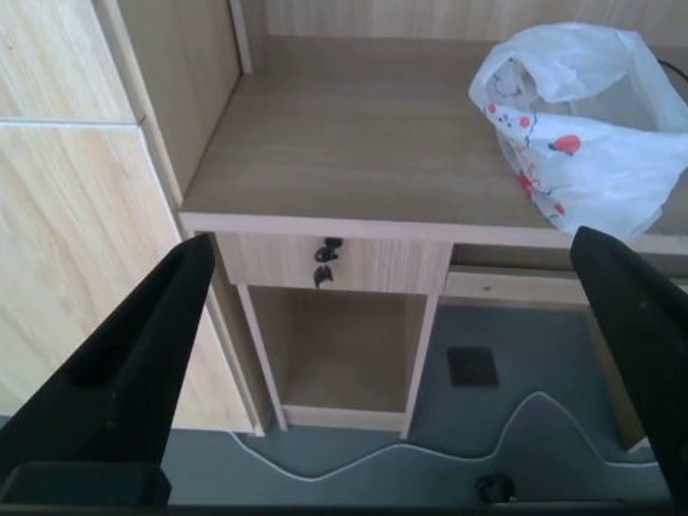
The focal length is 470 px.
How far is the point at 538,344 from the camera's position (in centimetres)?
106.2

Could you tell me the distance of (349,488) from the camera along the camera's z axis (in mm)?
888

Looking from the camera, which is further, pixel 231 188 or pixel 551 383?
pixel 551 383

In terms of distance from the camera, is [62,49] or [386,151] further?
[386,151]

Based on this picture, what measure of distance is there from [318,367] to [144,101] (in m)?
0.632

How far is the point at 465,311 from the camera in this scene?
3.671 ft

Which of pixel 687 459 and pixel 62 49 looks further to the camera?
pixel 62 49

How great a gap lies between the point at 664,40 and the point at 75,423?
0.909m

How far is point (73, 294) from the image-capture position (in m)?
0.598

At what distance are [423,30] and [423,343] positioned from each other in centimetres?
47.5

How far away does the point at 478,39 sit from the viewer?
2.409ft

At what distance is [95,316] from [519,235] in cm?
54.0

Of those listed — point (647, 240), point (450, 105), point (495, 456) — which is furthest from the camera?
point (495, 456)

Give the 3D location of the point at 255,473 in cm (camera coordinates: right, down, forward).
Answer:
(-16.8, 41.4, 90.2)

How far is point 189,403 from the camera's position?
0.803 meters

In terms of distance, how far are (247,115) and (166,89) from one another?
16.4 cm

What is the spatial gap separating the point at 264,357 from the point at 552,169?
49.3 cm

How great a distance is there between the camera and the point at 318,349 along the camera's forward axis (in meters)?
0.952

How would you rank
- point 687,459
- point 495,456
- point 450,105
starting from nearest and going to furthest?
point 687,459 → point 450,105 → point 495,456

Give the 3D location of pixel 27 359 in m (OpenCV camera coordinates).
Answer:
(-0.479, 0.154, 0.718)

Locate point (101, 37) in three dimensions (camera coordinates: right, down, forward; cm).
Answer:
(-18.5, -16.8, 36.5)

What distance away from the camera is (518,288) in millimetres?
568

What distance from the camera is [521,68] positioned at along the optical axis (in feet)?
1.908
